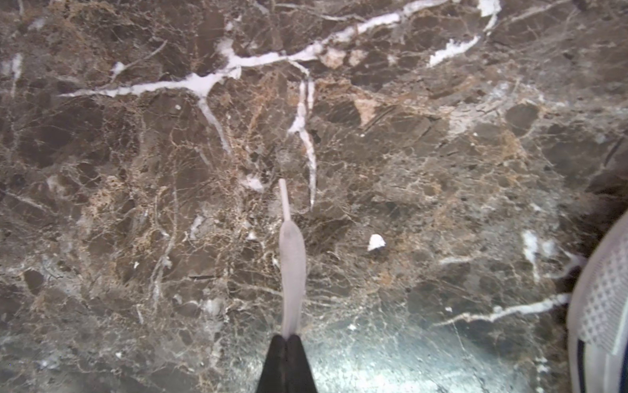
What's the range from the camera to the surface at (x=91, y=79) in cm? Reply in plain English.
Seen from the camera, the surface at (x=91, y=79) lies at a depth of 16 cm.

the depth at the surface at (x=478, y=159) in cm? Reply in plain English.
The distance between the lens and the surface at (x=478, y=159) is 16 cm.

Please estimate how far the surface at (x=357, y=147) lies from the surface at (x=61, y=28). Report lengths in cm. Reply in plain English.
The direct distance between the surface at (x=357, y=147) and the surface at (x=61, y=28) works out to 21 cm.

